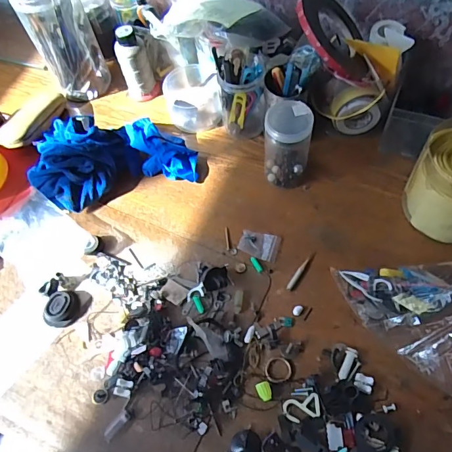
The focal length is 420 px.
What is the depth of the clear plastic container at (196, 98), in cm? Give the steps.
Edges: (193, 64), (193, 133)
Real span: about 11.8 cm
Apparent span = 133 - 64 = 69 px
Distance = focal length * real span / apparent span = 420 * 11.8 / 69 = 71.8 cm
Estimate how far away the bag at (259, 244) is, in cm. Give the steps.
Edges: (239, 239), (278, 251)
Real span: about 5.7 cm
Apparent span = sqrt((278 - 239)^2 + (251 - 239)^2) = 41 px
Distance = focal length * real span / apparent span = 420 * 5.7 / 41 = 58.4 cm
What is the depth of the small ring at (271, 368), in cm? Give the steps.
Edges: (264, 370), (293, 370)
Real span: about 3.5 cm
Apparent span = 293 - 264 = 29 px
Distance = focal length * real span / apparent span = 420 * 3.5 / 29 = 50.7 cm
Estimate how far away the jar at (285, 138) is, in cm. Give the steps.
Edges: (292, 100), (279, 186)
Real span: about 12.7 cm
Apparent span = sqrt((292 - 279)^2 + (186 - 100)^2) = 87 px
Distance = focal length * real span / apparent span = 420 * 12.7 / 87 = 61.3 cm
